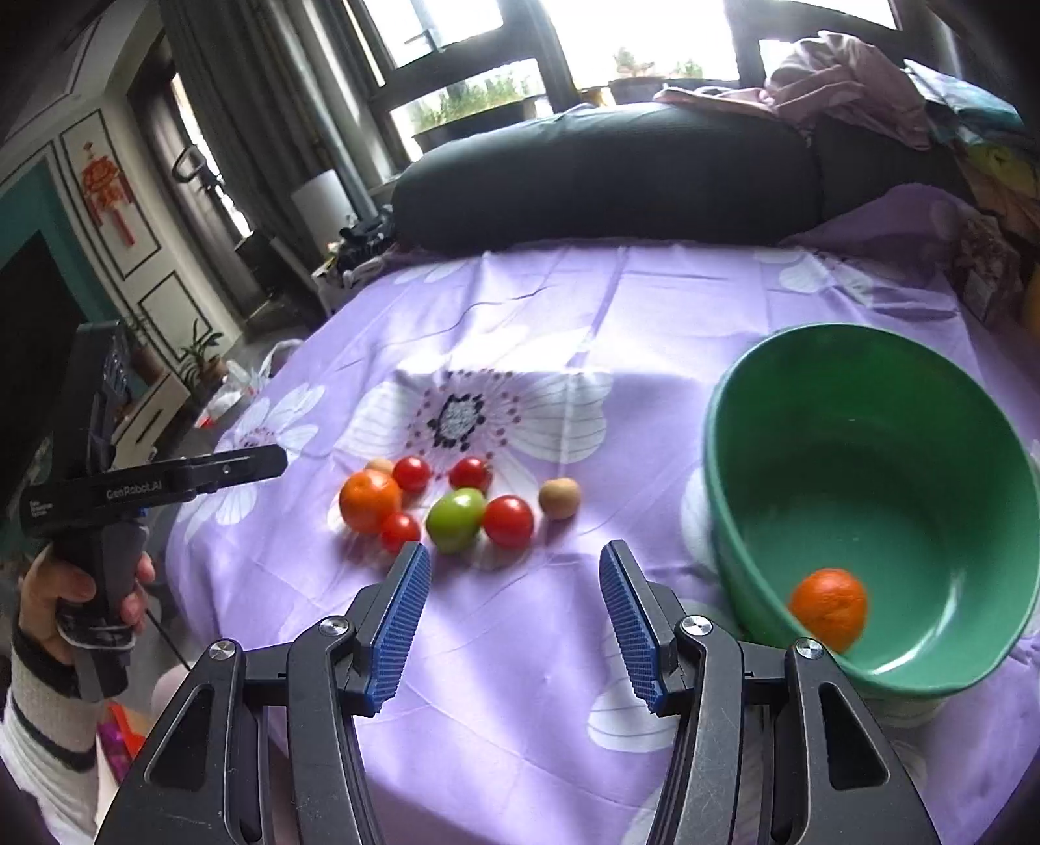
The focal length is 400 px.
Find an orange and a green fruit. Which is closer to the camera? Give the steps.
Orange: at (829, 602), depth ≈ 12.2 cm
Green fruit: at (453, 520), depth ≈ 23.2 cm
Comparison: 12.2 < 23.2
Closer to the camera: orange
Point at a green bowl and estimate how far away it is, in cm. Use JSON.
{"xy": [853, 450], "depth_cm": 19.0}
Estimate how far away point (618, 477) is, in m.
0.235
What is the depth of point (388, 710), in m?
0.163
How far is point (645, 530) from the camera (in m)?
0.198
